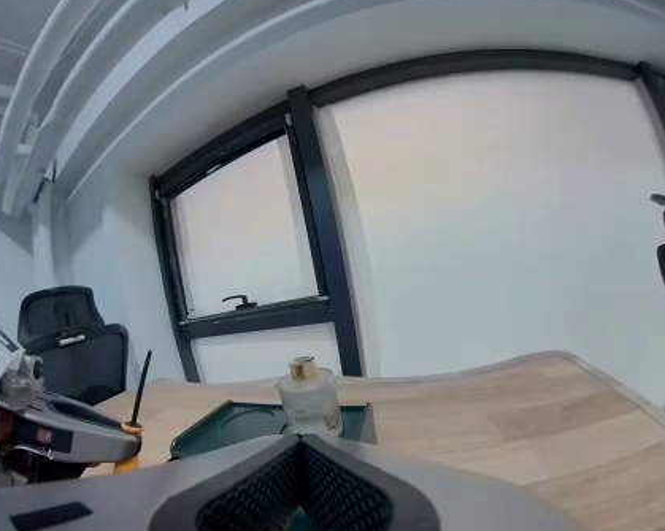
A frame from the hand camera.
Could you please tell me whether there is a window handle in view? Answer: Yes, there is.
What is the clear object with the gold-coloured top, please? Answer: A glass bottle
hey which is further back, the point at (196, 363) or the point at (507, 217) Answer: point at (196, 363)
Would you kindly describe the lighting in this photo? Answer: The scene is brightly and evenly lit, with pale light coming through the window panels.
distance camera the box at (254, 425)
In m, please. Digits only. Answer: 0.270
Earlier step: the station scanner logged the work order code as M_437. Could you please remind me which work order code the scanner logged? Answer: M_437
